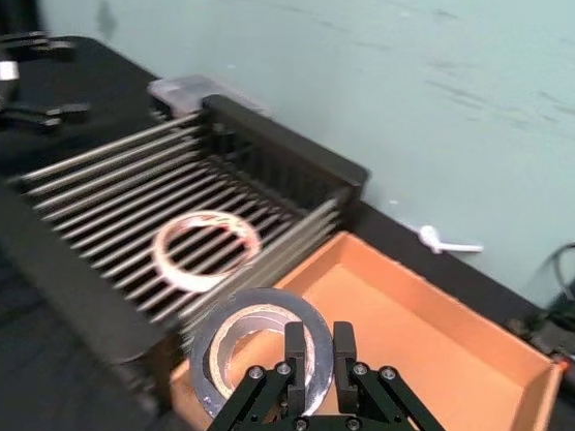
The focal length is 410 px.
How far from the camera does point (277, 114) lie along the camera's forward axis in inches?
21.69

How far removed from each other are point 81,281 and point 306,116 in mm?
347

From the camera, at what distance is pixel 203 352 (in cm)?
18.0

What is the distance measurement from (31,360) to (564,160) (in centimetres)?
44.3

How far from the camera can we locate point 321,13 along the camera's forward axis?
43.8 cm

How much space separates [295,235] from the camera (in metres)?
0.32

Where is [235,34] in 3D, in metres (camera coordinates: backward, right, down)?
(-0.543, -0.070, -0.243)

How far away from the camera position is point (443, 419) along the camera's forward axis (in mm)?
294

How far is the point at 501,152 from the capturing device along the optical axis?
14.30 inches

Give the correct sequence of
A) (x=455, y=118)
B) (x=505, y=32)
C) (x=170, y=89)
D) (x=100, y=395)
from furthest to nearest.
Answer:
(x=170, y=89)
(x=455, y=118)
(x=505, y=32)
(x=100, y=395)

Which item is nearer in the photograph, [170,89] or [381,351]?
[381,351]

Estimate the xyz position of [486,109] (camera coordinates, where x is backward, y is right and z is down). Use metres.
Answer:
(-0.356, 0.179, -0.096)

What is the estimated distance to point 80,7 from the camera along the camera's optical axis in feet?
2.68

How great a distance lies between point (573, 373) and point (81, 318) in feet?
1.13

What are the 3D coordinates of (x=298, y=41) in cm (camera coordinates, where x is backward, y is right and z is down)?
(-47.6, 1.3, -20.5)

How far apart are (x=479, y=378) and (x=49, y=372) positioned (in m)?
0.33

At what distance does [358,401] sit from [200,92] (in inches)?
19.51

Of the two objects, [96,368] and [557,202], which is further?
[557,202]

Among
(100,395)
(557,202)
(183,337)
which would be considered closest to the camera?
(183,337)

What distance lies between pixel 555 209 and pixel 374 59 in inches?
8.85

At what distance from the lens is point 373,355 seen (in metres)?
0.33

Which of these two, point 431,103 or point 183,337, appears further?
point 431,103

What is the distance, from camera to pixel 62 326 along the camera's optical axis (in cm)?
32.3
